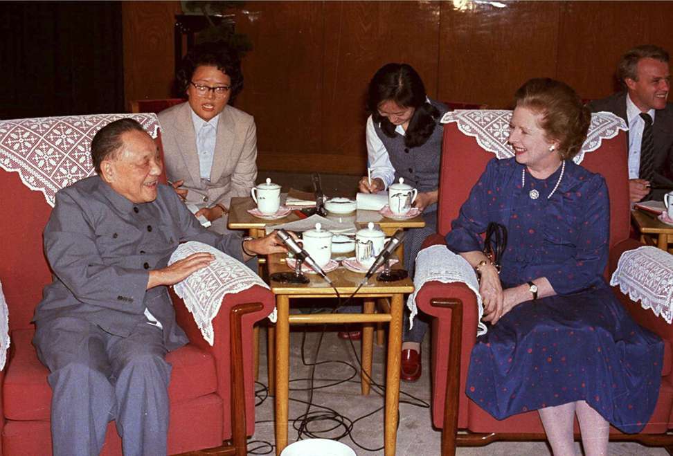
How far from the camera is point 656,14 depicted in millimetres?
6805

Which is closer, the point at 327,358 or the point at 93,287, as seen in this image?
the point at 93,287

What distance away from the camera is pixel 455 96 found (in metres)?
7.23

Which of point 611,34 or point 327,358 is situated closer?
point 327,358

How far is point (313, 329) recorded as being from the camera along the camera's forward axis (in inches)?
155

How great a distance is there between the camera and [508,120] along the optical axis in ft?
10.4

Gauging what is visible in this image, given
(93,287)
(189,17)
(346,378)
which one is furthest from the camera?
(189,17)

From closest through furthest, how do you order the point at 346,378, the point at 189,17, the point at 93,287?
the point at 93,287
the point at 346,378
the point at 189,17

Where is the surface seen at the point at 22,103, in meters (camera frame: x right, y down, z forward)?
(-2.38, -0.95, 6.23)

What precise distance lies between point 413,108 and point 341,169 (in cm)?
386

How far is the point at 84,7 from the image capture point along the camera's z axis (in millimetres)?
6852

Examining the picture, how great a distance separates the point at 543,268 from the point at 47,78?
497cm

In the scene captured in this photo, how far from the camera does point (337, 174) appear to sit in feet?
24.4

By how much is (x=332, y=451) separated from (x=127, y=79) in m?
6.02

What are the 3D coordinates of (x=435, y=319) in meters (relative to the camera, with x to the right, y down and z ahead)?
(0.31, 0.29, 2.62)

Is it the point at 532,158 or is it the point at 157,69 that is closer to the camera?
the point at 532,158

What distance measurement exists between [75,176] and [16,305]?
48cm

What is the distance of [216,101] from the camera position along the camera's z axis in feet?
11.8

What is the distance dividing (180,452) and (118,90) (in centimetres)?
546

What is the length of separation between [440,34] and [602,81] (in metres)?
1.44

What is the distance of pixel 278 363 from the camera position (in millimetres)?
2547

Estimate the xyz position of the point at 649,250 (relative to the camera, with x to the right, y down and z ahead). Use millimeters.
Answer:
(1064, 78, 2797)

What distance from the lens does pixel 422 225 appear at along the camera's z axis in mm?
3084
